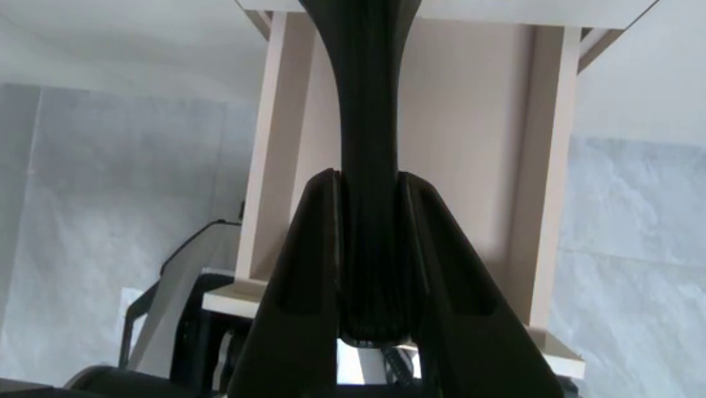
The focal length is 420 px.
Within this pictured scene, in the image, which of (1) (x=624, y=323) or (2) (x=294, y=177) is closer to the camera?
(2) (x=294, y=177)

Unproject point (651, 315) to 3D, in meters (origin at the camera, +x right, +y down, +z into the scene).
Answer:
(0.594, 0.233, 0.859)

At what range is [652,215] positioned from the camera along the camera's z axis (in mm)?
849

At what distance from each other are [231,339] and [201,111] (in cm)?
55.0

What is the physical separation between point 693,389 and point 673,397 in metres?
0.04

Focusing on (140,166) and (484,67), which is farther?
(140,166)

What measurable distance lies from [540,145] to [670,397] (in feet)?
2.43

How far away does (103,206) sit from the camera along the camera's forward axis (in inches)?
40.75

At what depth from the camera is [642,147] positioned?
845 millimetres

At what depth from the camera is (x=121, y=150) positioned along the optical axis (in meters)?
1.03

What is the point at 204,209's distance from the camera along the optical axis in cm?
100.7

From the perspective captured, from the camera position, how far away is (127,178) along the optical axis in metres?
1.03

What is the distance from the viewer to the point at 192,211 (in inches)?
39.78

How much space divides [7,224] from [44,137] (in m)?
0.24

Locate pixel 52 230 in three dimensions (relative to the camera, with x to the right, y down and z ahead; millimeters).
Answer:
(-772, 81, 1050)

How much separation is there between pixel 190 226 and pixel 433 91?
0.70m

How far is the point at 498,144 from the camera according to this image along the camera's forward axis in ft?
1.88

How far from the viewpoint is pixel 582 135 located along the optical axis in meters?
0.79

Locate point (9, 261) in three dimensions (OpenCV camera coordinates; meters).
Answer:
(-0.879, 0.161, 1.043)

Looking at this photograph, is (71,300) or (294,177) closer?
(294,177)

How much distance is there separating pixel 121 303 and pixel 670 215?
48.56 inches
